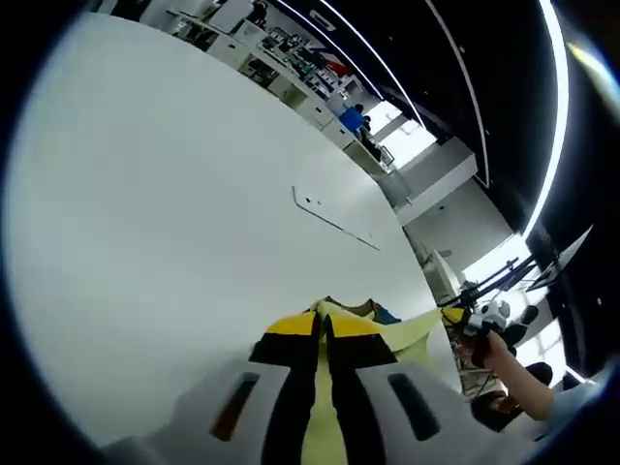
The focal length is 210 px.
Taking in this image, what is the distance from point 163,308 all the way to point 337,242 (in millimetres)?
301

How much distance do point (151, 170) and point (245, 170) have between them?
5.90 inches

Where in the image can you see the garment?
[402,329]

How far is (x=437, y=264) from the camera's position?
2.032 m

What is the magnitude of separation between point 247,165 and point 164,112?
0.176 meters

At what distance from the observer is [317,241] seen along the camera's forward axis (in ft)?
1.060

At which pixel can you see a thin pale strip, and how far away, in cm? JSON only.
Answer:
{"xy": [344, 230], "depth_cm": 41.9}

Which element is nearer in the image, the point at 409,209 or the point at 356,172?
the point at 356,172

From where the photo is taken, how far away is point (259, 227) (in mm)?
246

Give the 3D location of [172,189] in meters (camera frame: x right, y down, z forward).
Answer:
(-0.157, -0.042, 0.175)

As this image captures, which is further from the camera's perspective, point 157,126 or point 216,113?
point 216,113

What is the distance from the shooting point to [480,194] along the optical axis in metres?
3.920

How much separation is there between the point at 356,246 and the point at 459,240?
16.075 ft

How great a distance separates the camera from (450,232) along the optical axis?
4.258m

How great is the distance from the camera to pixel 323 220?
378mm

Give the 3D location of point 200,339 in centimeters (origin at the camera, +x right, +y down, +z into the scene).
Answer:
(-9.2, 8.5, 12.1)

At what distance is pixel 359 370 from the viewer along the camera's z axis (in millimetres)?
60

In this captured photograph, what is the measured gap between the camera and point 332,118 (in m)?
2.066

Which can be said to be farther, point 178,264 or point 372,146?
point 372,146
